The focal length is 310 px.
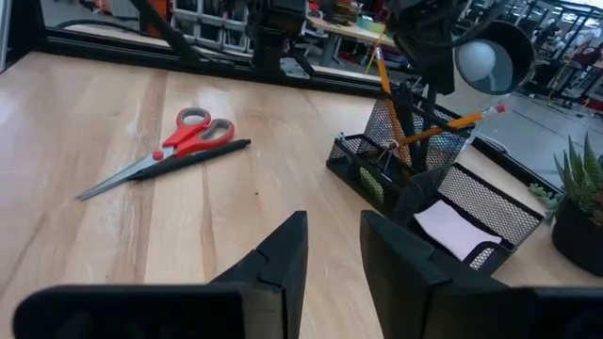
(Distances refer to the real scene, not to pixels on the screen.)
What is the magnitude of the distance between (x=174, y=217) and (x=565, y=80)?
5715 millimetres

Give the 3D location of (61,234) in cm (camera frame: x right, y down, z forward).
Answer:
(-16.9, 4.4, 21.0)

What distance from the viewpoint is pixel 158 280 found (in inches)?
7.92

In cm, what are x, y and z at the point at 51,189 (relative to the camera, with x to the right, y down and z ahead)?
(-20.1, 1.5, 24.0)

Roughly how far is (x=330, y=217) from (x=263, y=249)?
0.749 feet

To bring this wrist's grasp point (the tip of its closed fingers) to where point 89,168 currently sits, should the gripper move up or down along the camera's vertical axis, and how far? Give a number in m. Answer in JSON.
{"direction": "up", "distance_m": 0.021}

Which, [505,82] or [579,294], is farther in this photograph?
[505,82]

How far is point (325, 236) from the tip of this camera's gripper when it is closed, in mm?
172

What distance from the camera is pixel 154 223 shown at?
23.9 cm

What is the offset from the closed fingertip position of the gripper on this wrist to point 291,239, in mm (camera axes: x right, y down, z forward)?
(-14, -1, -30)

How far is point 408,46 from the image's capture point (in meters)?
0.30

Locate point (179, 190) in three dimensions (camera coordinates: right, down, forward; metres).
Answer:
(-0.113, 0.018, 0.277)

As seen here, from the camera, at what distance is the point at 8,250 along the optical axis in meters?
0.19

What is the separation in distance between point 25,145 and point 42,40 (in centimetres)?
26.1

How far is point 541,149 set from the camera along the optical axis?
10.784ft

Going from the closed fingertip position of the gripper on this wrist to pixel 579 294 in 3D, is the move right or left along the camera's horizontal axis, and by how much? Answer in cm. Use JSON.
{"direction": "right", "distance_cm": 2.1}

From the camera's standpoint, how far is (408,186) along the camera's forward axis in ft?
0.96

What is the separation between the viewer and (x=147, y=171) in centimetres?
27.9

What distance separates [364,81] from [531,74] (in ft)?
1.11

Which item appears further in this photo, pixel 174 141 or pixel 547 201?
pixel 547 201

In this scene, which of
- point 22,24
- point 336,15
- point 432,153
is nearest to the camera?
point 432,153

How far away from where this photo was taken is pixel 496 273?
0.955ft

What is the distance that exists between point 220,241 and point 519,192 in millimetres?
449

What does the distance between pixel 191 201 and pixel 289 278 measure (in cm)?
22.7

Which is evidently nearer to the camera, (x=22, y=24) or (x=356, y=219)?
(x=356, y=219)

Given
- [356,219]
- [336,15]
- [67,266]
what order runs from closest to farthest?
[67,266], [356,219], [336,15]

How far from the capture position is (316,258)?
252 mm
